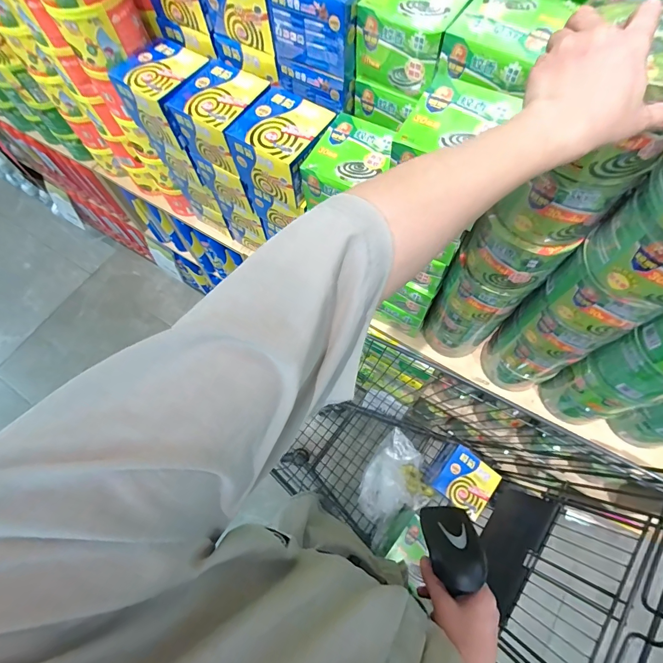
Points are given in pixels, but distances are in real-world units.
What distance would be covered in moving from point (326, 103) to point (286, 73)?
0.086 metres

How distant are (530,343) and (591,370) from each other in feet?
0.396

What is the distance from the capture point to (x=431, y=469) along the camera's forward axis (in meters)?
1.065

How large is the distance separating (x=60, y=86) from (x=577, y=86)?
1.120 metres

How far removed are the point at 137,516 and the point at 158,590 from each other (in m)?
0.038

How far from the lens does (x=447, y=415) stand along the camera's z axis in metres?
1.131

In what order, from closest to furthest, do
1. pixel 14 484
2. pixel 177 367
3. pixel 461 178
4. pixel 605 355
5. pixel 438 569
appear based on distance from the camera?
1. pixel 14 484
2. pixel 177 367
3. pixel 461 178
4. pixel 438 569
5. pixel 605 355

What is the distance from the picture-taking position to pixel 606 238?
17.36 inches

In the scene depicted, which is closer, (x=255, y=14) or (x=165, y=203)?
(x=255, y=14)

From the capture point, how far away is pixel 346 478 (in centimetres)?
105.4

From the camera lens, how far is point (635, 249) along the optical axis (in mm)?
400

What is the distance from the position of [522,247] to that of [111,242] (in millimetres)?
2363

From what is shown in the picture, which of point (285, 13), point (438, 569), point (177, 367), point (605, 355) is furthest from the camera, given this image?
point (605, 355)

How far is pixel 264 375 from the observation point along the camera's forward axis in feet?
0.611

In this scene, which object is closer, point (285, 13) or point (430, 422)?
point (285, 13)

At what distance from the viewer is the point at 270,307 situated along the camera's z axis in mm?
189

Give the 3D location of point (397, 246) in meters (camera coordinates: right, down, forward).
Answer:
(0.040, -0.052, 0.222)

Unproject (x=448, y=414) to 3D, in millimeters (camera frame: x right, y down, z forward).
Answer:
(365, 257, 1130)

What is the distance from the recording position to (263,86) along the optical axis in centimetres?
64.4

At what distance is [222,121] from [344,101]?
0.213 meters

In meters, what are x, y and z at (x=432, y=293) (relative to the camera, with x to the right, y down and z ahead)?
(0.195, -0.073, 0.702)

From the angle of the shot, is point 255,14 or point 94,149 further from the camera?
point 94,149

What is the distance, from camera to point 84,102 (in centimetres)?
85.2
